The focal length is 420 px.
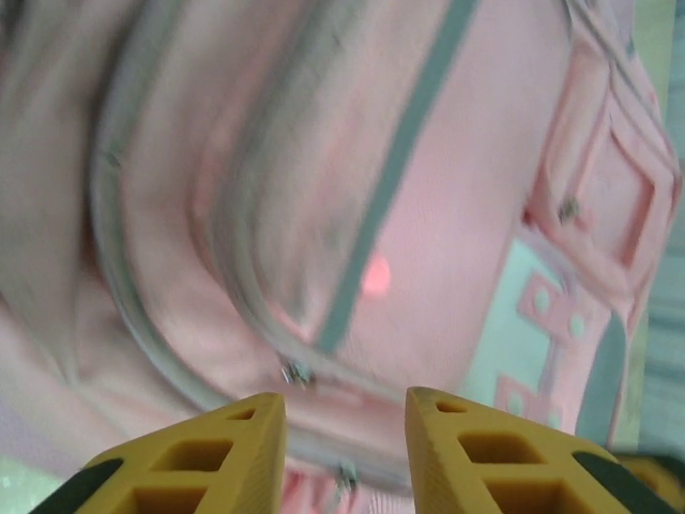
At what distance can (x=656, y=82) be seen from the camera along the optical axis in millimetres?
516

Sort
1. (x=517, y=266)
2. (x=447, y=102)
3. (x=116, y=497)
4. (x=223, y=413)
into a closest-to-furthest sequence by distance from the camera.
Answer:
(x=116, y=497), (x=223, y=413), (x=447, y=102), (x=517, y=266)

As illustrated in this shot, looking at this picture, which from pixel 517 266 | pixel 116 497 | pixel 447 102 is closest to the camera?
pixel 116 497

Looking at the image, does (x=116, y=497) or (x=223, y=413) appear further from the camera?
(x=223, y=413)

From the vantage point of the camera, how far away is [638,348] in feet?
1.832

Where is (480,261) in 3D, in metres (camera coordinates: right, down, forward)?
(0.065, 0.003, 0.190)

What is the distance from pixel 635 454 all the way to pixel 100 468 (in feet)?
0.653

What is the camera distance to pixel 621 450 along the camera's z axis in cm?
17.6

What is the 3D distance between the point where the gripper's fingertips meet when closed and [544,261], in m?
0.189

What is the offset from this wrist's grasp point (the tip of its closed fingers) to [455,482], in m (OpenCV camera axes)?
(0.015, -0.003, -0.036)

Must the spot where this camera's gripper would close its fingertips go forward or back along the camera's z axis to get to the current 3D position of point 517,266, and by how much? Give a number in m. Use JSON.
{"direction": "forward", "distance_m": 0.126}

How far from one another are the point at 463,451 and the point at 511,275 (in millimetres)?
168

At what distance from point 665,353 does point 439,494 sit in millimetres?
723

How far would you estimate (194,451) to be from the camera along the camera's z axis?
0.073 m

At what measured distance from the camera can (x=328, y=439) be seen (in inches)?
6.02

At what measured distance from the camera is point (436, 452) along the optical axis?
0.065 m

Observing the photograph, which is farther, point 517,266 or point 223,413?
point 517,266

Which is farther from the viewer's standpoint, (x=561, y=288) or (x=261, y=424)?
(x=561, y=288)

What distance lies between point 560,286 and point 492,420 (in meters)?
0.206

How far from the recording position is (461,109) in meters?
0.174

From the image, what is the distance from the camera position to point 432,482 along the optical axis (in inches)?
2.71

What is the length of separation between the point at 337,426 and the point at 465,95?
143 millimetres

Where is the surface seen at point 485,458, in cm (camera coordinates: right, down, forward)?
(2.6, 3.6, 7.4)

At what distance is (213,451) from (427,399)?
0.136ft

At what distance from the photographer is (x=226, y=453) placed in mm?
71

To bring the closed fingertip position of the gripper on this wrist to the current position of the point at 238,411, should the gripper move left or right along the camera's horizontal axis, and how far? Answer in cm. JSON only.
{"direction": "left", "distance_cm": 2.0}

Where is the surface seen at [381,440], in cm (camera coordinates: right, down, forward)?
(1.7, 7.5, 16.8)
